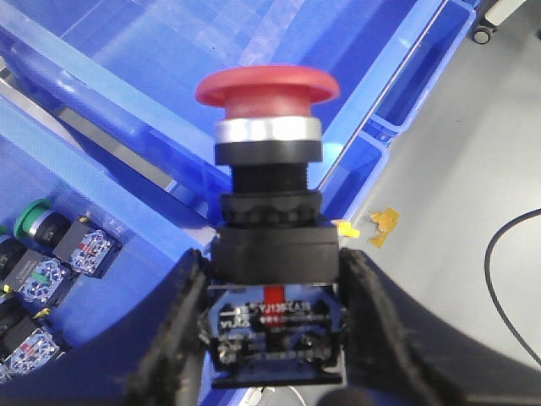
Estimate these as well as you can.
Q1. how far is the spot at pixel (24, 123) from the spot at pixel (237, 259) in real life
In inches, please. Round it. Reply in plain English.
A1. About 7 inches, straight-line.

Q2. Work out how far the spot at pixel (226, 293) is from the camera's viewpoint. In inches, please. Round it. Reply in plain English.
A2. 4 inches from the camera.

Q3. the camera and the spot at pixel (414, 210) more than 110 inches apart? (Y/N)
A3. N

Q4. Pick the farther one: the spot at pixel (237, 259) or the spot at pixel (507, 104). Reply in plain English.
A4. The spot at pixel (507, 104) is the more distant one.

